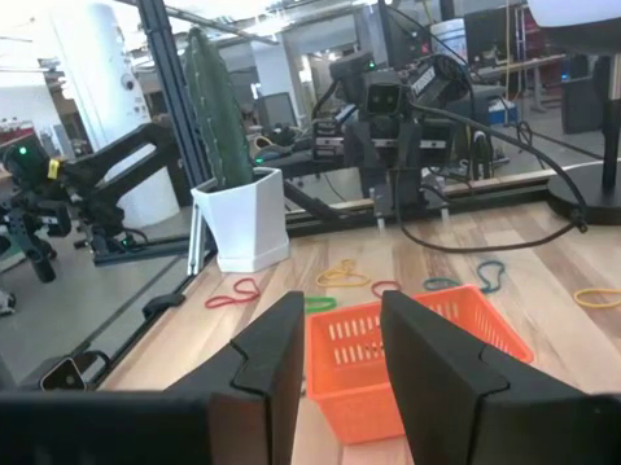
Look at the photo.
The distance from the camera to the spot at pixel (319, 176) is 123.2 cm.
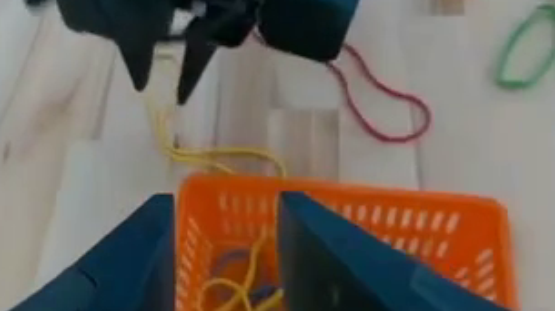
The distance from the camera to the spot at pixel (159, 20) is 23.7 cm.
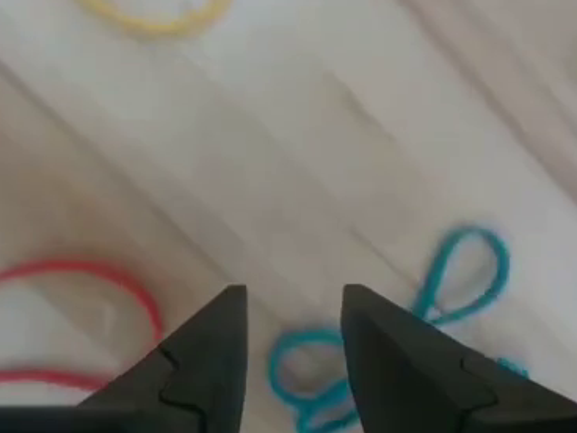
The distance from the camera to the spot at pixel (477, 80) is 13.5 cm.
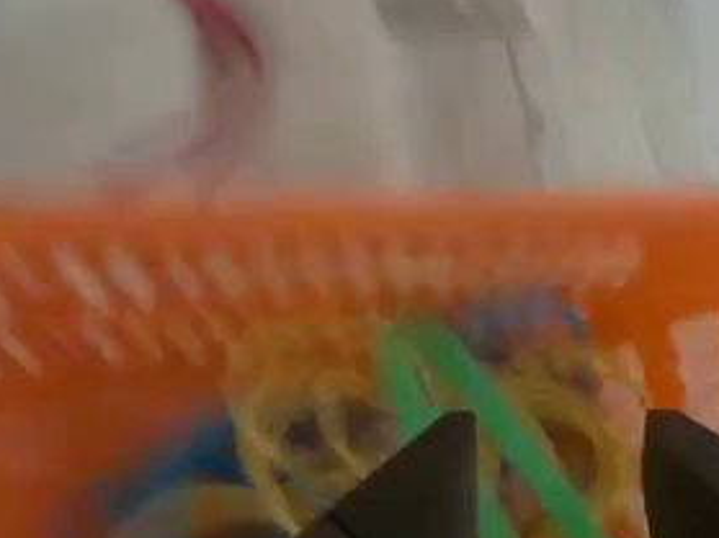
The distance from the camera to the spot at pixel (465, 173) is 19.7 cm.
